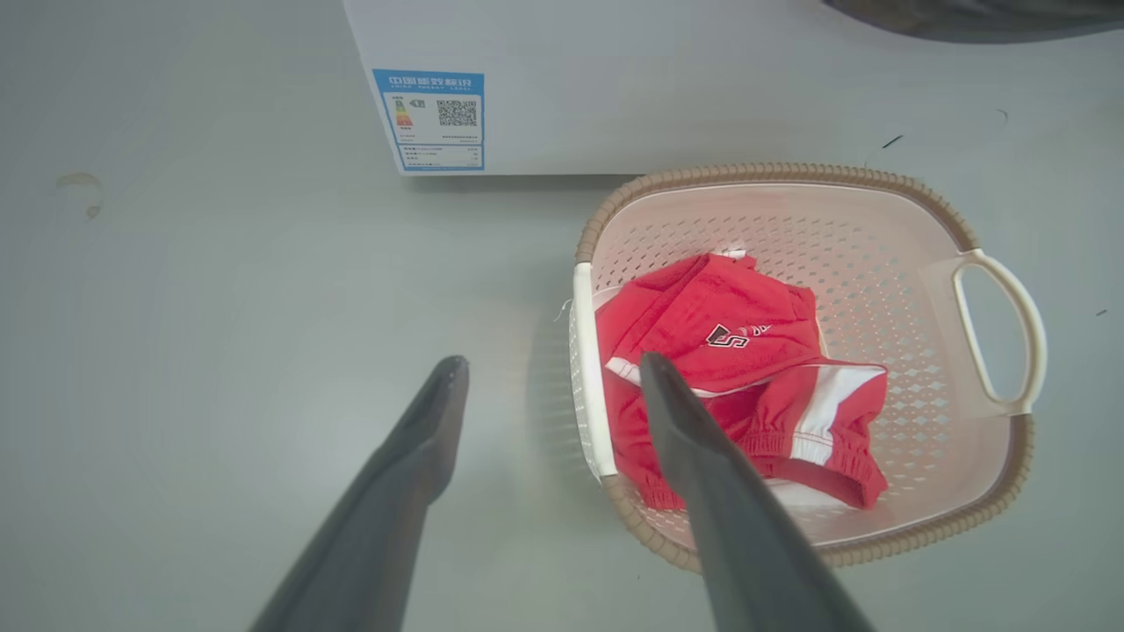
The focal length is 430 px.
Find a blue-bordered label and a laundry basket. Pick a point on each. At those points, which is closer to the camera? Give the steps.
Blue-bordered label: pixel (431, 99), depth ≈ 28.8 cm
Laundry basket: pixel (848, 231), depth ≈ 34.2 cm
Compare the depths: 28.8 < 34.2
Answer: blue-bordered label
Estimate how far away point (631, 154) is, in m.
0.370
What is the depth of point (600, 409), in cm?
21.8
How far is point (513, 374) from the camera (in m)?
0.368
